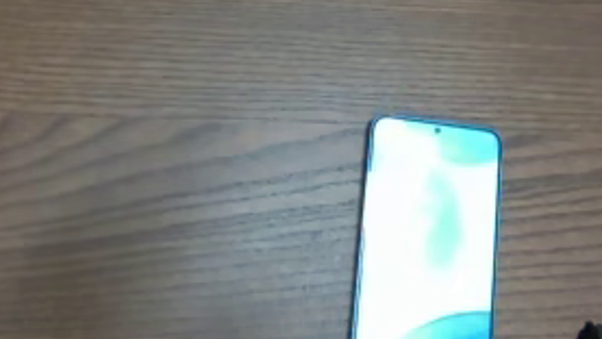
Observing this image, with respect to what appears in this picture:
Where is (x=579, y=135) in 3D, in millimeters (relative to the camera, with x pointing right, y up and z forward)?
(162, 20, 430)

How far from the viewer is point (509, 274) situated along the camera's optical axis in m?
0.410

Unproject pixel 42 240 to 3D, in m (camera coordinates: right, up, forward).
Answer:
(-0.140, -0.038, 0.372)

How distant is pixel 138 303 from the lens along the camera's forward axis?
0.375m

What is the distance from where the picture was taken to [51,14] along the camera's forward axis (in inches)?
15.45

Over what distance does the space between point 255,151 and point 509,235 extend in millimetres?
151

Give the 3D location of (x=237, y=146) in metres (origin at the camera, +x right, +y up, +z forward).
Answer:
(-0.036, 0.013, 0.397)

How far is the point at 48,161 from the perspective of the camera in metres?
0.379

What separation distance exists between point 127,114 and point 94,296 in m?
0.101

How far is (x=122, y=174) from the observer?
0.384m

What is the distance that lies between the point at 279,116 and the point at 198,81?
0.050 metres

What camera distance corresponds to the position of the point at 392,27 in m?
0.424

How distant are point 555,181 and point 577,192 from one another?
0.014 metres

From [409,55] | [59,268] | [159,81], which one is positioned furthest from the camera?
[409,55]

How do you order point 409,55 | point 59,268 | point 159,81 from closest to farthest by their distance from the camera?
point 59,268
point 159,81
point 409,55

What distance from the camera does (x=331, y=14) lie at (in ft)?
1.374

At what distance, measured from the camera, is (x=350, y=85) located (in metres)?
0.414

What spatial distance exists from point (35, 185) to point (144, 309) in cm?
9.0

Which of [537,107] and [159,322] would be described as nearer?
[159,322]

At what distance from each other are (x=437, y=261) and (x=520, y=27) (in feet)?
0.504

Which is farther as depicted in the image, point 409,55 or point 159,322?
point 409,55

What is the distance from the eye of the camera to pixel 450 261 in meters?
0.397

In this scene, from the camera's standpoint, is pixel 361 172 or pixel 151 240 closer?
pixel 151 240
